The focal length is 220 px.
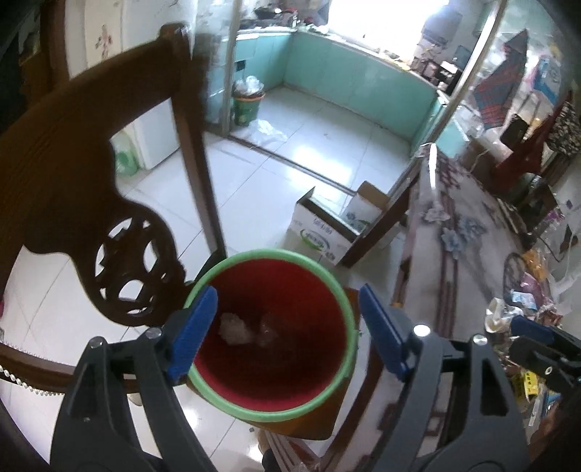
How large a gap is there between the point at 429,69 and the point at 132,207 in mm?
2852

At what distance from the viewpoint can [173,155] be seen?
4.379 feet

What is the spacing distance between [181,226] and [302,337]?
902 millimetres

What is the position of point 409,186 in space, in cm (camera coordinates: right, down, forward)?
(38.8, -13.4, 64.3)

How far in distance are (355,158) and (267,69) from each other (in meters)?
1.28

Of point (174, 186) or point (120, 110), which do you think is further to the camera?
point (174, 186)

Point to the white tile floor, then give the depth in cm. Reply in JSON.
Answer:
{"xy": [327, 153], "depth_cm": 165.9}

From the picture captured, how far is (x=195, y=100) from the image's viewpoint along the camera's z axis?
24.1 cm

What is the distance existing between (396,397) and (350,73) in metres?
2.61

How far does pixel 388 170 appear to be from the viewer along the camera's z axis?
5.664ft

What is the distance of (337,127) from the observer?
1945mm

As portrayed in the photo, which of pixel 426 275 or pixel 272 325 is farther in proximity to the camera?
pixel 272 325

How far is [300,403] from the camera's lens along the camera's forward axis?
0.22 meters

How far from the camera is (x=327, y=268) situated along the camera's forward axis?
1089 millimetres

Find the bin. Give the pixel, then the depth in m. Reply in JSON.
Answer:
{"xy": [320, 399], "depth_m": 0.220}

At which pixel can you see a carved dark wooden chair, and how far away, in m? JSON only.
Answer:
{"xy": [120, 269], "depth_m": 0.213}

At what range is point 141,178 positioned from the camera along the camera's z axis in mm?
1181

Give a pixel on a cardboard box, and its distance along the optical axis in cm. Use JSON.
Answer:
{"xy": [320, 232], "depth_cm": 105.0}

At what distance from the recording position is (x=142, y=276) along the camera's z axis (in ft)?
0.84

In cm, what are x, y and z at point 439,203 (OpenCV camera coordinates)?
(30.6, -5.0, 38.0)

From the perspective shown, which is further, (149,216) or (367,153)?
(367,153)
